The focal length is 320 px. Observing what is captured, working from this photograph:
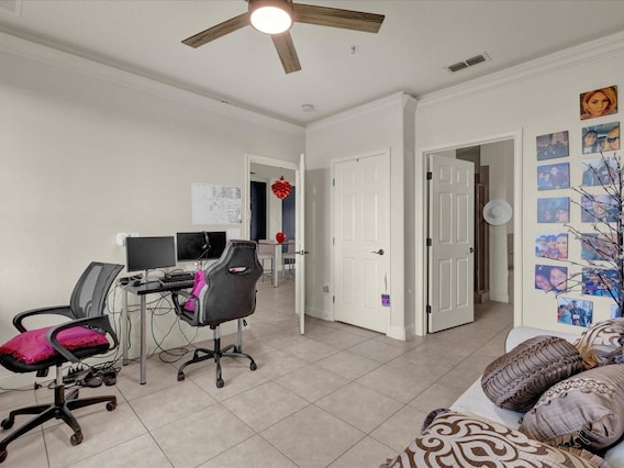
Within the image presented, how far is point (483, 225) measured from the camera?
5.31 m

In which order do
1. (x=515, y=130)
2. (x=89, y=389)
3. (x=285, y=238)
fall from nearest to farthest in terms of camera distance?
(x=89, y=389) → (x=515, y=130) → (x=285, y=238)

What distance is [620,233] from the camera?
2228mm

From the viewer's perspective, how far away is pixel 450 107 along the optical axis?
3477mm

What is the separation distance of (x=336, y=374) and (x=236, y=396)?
862mm

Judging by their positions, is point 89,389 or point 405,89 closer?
point 89,389

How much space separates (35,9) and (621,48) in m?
4.36

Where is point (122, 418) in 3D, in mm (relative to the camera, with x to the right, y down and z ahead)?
(-1264, 1227, 2112)

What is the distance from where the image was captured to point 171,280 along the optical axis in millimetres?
2916

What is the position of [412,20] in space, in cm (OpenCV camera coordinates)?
(73, -156, 233)

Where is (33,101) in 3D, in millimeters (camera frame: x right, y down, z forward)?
(-2264, -1076, 2565)

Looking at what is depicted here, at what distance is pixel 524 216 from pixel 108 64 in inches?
160

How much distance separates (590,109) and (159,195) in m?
3.95

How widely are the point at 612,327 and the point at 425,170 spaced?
2.69 m

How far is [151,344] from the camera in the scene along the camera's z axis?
10.6ft

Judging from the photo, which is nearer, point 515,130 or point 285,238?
point 515,130

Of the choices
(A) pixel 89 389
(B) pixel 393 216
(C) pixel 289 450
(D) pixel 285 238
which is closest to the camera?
(C) pixel 289 450

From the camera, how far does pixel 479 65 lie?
2991 mm

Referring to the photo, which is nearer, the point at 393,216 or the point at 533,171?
the point at 533,171

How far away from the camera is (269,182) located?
8.56m

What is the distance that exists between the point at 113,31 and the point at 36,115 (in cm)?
94

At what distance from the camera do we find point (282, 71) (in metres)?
3.10

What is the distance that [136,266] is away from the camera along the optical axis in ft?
9.52
